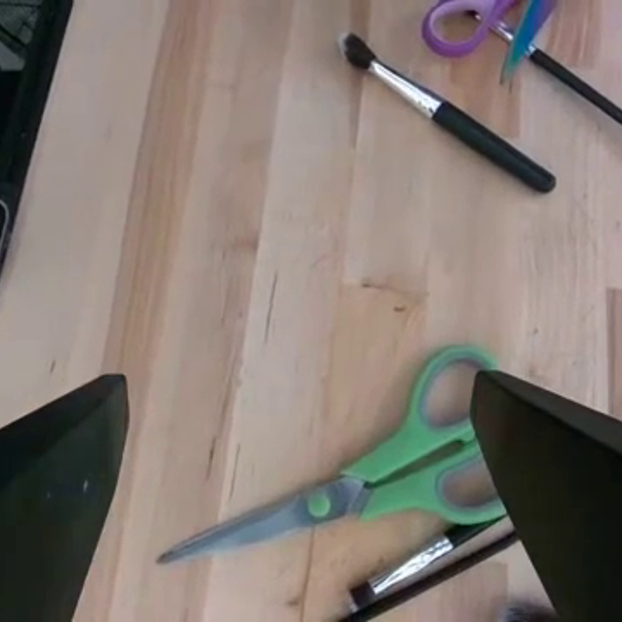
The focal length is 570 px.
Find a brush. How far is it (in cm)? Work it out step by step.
Location: (450, 118)
Opposite edges: (339, 39), (552, 189)
Apparent size = √((552 - 339)² + (189 - 39)²) = 261 px
True size ≈ 14.2 cm
Distance = focal length × true size / apparent size = 570 × 14.2 / 261 = 31.0 cm
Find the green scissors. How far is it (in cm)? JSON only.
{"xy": [370, 491], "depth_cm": 25.4}
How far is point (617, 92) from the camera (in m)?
0.304
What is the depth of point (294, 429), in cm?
27.3
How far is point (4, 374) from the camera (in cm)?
29.3
